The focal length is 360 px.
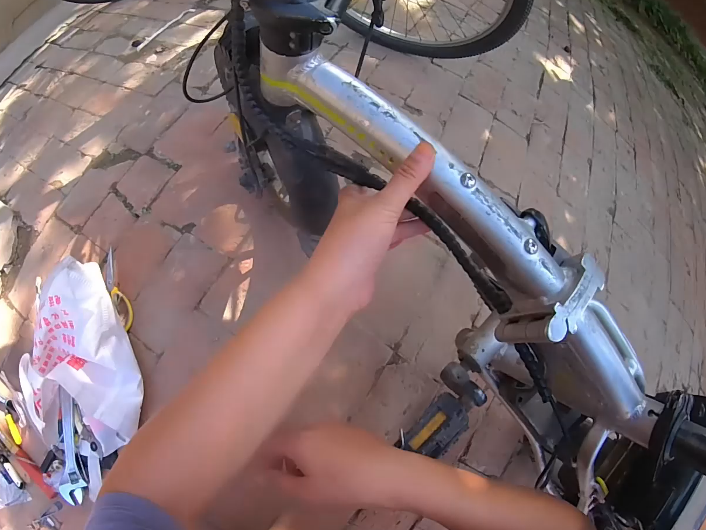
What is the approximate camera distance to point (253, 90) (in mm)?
332

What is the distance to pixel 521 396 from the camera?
41.4cm

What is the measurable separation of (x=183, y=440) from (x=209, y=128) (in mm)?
761

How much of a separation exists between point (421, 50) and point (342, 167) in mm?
823

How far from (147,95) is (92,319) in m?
0.69

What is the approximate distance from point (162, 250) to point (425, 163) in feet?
1.97

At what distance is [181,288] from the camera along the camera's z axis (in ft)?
2.09

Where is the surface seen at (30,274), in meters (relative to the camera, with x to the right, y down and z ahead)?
(-0.755, 0.002, 0.595)

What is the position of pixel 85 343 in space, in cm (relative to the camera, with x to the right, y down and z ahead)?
(-43.7, 12.4, 46.1)

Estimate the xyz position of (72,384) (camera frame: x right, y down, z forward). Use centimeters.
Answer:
(-45.7, 19.3, 43.3)

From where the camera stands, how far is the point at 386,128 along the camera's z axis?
0.26 metres

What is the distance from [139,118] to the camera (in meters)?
0.77

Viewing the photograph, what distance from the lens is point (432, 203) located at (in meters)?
0.27

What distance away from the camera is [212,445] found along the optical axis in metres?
0.20

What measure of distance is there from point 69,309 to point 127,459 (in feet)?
1.29

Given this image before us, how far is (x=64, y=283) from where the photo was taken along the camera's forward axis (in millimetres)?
419

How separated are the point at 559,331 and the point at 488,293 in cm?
11.3

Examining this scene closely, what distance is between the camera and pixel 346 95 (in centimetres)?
25.8
